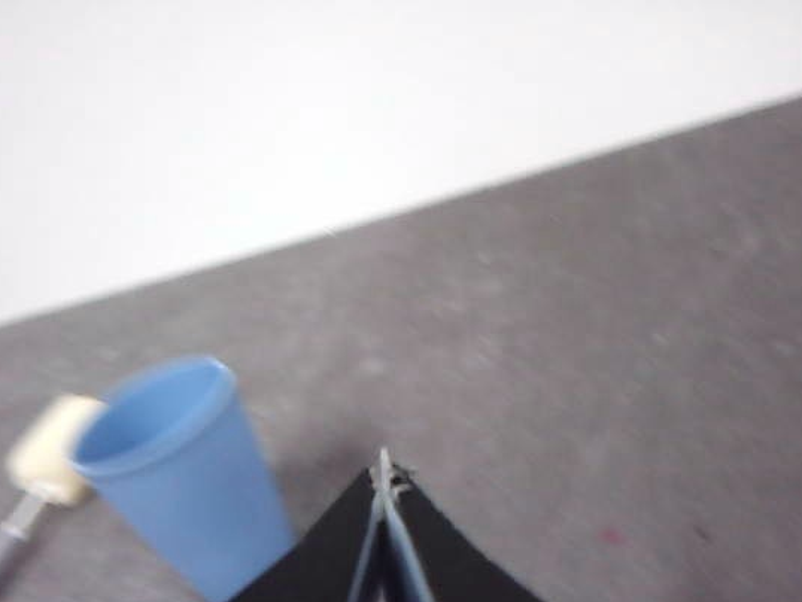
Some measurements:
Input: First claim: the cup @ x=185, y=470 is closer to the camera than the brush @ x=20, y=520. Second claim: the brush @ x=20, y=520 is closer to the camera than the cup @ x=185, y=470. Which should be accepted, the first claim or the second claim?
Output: the first claim
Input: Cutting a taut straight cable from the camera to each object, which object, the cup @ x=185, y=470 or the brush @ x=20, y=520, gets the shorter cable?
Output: the cup
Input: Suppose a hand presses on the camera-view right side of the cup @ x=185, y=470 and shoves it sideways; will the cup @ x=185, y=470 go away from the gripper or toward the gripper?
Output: away from the gripper
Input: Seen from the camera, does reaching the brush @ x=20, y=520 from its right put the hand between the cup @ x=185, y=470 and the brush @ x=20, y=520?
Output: yes
